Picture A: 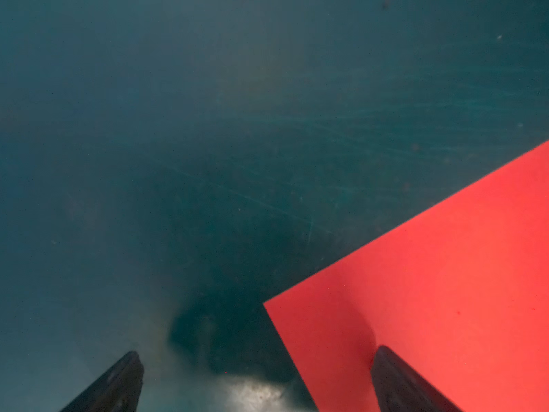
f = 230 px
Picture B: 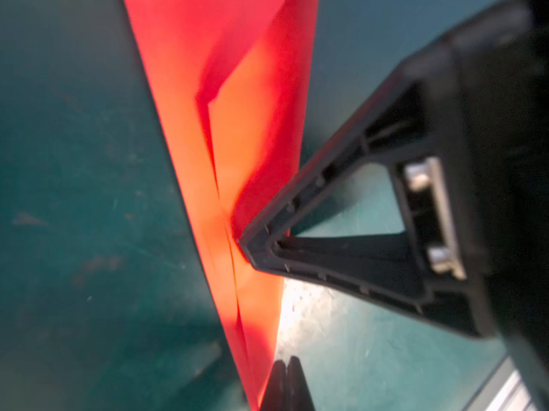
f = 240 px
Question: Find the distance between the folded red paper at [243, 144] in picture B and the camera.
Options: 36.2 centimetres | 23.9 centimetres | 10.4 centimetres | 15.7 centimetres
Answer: 10.4 centimetres

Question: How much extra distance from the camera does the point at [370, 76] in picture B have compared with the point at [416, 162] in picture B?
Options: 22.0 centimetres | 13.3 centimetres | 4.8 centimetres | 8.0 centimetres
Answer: 8.0 centimetres

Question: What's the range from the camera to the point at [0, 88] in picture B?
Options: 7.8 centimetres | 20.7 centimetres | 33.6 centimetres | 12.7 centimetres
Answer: 7.8 centimetres

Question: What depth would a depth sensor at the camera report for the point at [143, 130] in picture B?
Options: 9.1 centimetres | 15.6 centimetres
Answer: 9.1 centimetres

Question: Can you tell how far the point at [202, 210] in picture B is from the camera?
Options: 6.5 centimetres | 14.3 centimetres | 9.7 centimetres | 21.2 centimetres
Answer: 9.7 centimetres

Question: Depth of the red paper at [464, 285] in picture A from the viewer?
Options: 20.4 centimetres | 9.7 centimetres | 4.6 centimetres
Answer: 9.7 centimetres

